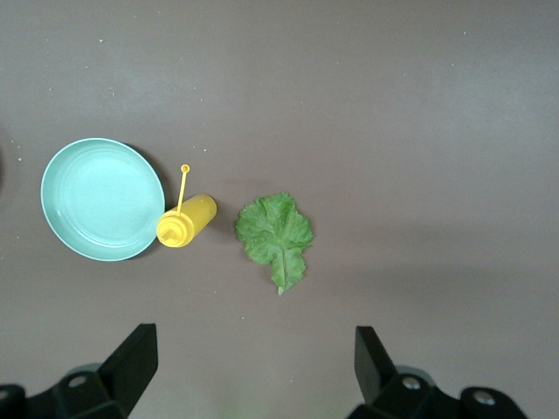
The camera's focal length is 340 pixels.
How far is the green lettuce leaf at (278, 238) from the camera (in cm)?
57.2
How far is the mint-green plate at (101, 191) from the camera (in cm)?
54.6
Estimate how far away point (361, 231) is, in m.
0.557
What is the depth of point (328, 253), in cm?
56.6
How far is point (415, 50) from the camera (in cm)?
50.1
